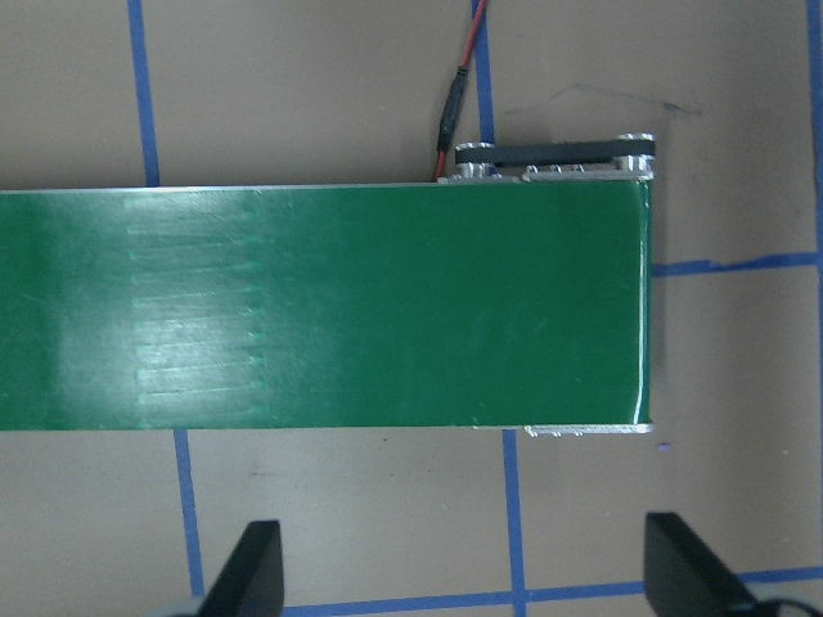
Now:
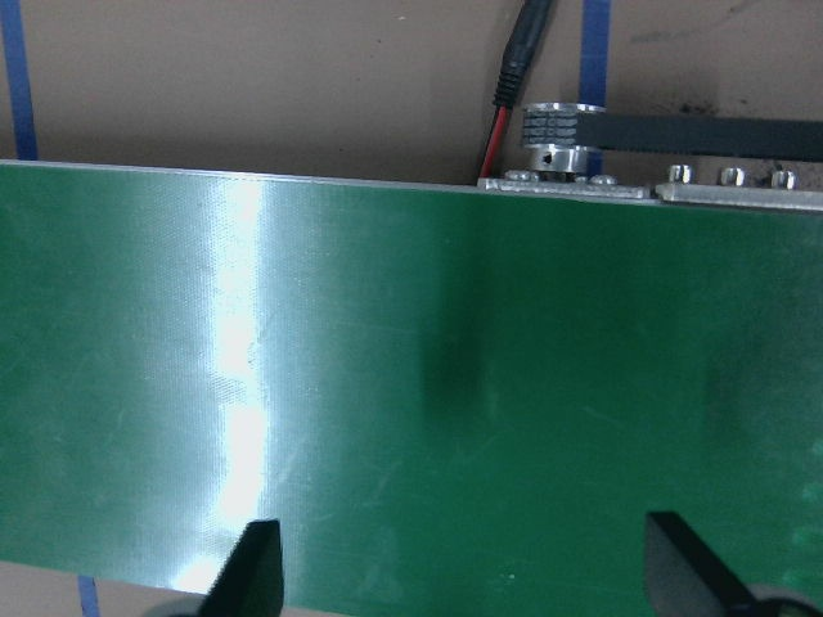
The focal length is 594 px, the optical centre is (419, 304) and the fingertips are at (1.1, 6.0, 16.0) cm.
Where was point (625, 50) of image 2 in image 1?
[502, 118]
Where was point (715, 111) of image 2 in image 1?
[551, 143]
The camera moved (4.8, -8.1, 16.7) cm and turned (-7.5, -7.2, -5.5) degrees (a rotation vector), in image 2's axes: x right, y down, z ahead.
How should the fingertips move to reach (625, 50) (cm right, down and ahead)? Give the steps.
In image 1: (502, 118)
Lens distortion: small, but the parallax is too slight for a reliable depth
Estimated depth ≈ 21.8 cm
Right of the camera = (x − centre x) × depth / focal length = (625 − 419) × 21.8 / 594 = 7.6 cm
Down from the camera = (y − centre y) × depth / focal length = (50 − 304) × 21.8 / 594 = -9.3 cm
From the fingertips = (right, down, depth) − fingertips = (7.6, -9.3, 21.8) − (1.1, 6.0, 16.0) = (6.5, -15.3, 5.8) cm
Is that point where the fingertips would close? no
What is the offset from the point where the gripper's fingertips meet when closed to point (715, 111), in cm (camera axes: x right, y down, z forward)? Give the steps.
In image 1: (551, 143)
Lens distortion: small
Without the rotation = (551, 143) rotated by (7.5, 7.2, 5.5) degrees = (660, 66)
Parallax in x = 660 − 715 = -55 px
Pixels from centre = 660 − 419 = 241 px
Depth = (focal length × move right − pixels from centre × move ahead) / parallax = (594 × 4.8 − 241 × 16.7) / (-55) = (2851.2 − 4024.7) / (-55) = -1173.5 / (-55) = 21.3 cm
Right of the camera = (x − centre x) × depth / focal length = (715 − 419) × 21.3 / 594 = 10.6 cm
Down from the camera = (y − centre y) × depth / focal length = (111 − 304) × 21.3 / 594 = -6.9 cm
From the fingertips = (right, down, depth) − fingertips = (10.6, -6.9, 21.3) − (1.1, 6.0, 16.0) = (9.5, -12.9, 5.3) cm
Is that point where the fingertips would close? no
